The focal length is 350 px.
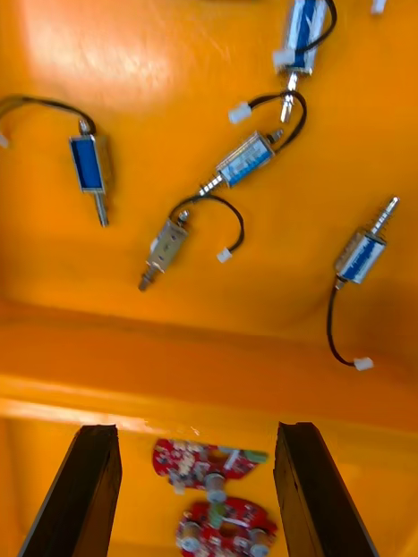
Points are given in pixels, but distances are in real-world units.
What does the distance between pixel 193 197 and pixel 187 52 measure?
0.241ft

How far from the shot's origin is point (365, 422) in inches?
7.69

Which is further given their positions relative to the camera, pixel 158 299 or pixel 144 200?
pixel 158 299

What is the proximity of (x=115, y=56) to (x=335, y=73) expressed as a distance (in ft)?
0.373

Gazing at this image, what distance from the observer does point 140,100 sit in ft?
0.608

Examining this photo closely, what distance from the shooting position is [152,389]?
0.640 ft

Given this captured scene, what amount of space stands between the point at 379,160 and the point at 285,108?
2.43 inches

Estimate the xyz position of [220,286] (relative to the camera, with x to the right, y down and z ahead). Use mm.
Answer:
(8, 5, 232)

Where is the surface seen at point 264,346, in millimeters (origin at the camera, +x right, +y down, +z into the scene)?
(38, 46, 242)

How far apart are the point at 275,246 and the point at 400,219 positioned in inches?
2.95

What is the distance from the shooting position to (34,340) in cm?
21.4

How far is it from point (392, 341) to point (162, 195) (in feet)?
0.604

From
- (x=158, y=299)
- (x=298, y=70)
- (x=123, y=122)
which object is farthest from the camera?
(x=158, y=299)

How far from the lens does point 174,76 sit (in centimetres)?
18.0

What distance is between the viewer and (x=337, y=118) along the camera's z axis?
18.7 centimetres

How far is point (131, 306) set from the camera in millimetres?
240

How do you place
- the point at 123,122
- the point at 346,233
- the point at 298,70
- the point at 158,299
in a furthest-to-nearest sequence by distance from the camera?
the point at 158,299
the point at 346,233
the point at 123,122
the point at 298,70

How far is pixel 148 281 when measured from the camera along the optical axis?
22.1 centimetres

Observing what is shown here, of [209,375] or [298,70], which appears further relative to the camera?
[209,375]

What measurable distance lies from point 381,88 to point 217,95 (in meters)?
0.085

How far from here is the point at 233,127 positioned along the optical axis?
19.0cm

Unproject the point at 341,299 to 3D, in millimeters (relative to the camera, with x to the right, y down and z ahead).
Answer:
(87, 14, 234)

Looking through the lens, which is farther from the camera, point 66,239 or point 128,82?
point 66,239
